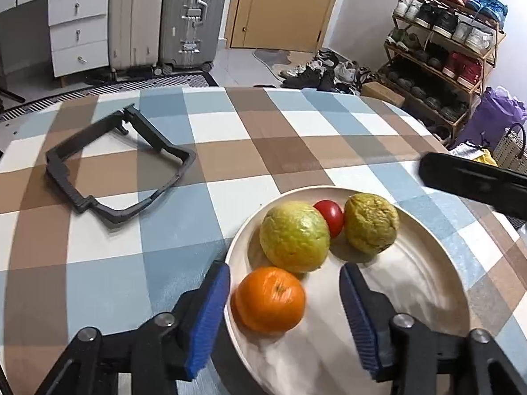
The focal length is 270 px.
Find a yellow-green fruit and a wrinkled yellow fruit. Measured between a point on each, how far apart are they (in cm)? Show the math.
Yellow-green fruit: at (294, 237), depth ≈ 17.5 cm
Wrinkled yellow fruit: at (370, 222), depth ≈ 20.4 cm
Offset in the image plane ≈ 6.0 cm
Depth offset = 20.4 - 17.5 = 2.9 cm
Straight-line distance = √(offset in the image plane² + depth offset²) = √(6.0² + 2.9²) = 6.7 cm
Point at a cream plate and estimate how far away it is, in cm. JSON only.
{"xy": [420, 273], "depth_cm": 22.3}
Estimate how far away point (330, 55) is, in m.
2.072
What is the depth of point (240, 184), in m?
0.262
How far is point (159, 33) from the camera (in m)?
1.249
